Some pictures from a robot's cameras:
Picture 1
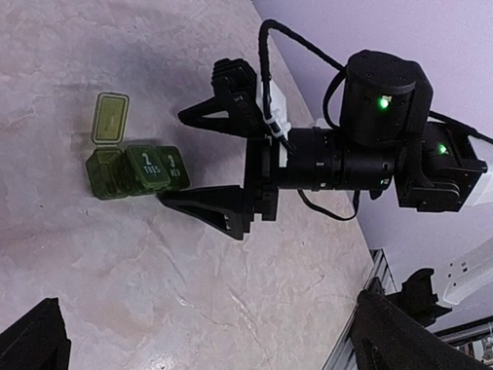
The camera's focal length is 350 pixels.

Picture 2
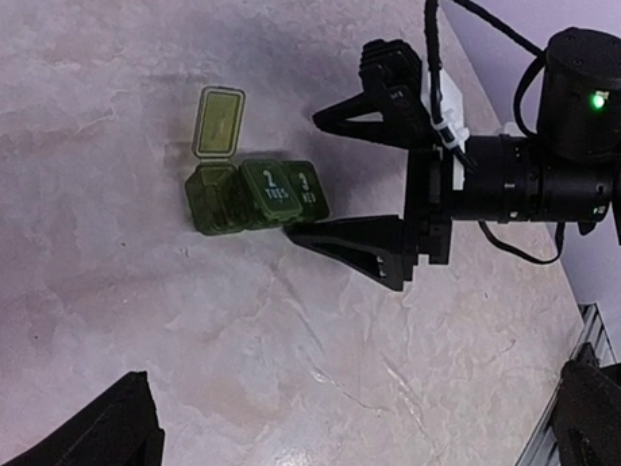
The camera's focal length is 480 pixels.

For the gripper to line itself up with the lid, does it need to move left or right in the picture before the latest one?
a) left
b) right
a)
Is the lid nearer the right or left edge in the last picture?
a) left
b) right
a)
